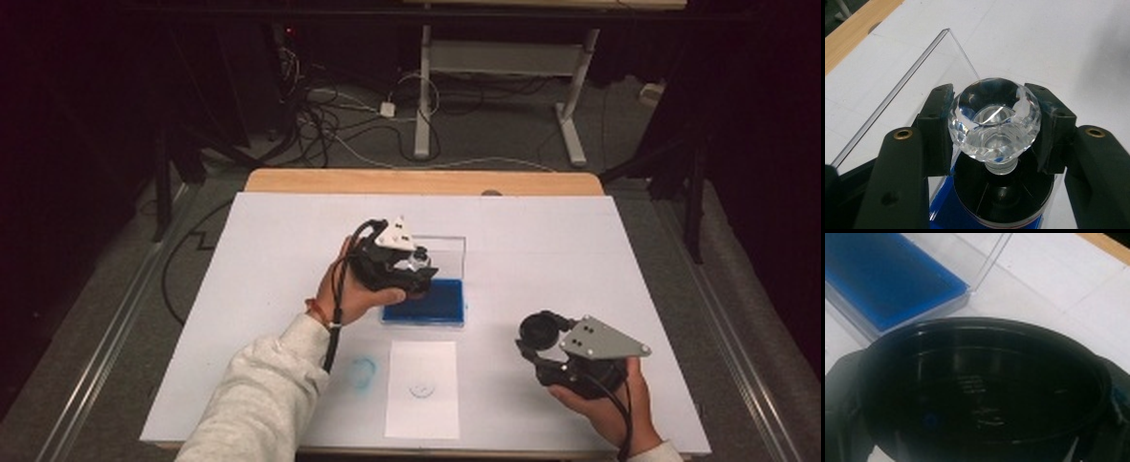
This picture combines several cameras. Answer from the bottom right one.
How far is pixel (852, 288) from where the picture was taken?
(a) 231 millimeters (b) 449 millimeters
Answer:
a
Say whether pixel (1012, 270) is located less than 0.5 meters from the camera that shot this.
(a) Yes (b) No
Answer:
a
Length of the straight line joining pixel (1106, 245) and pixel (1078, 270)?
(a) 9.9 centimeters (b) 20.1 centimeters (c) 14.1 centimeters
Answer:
c
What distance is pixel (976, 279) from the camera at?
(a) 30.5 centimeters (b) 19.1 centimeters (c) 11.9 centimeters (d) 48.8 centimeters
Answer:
a
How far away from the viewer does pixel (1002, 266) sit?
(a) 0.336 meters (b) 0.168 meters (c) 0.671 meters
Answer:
a
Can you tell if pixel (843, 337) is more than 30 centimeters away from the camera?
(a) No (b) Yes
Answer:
a
